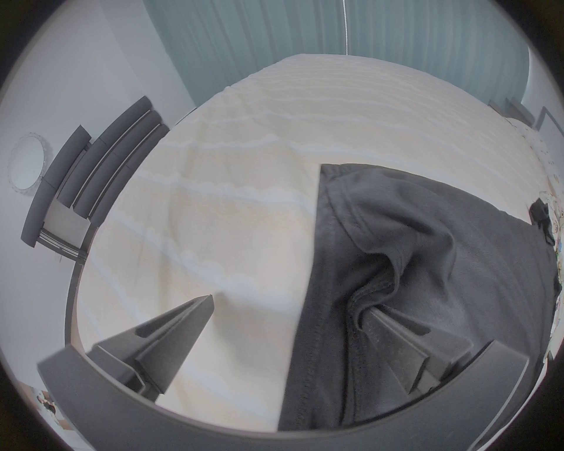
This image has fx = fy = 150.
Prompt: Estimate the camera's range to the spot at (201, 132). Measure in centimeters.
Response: 21.6 centimeters

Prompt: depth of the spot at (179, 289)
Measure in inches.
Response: 4.1 inches

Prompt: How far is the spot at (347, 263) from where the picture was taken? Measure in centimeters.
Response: 8.7 centimeters

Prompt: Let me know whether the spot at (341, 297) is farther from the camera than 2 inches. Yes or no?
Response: yes

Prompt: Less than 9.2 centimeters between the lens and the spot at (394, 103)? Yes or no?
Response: no

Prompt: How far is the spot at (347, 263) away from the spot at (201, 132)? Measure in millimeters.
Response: 283 millimeters

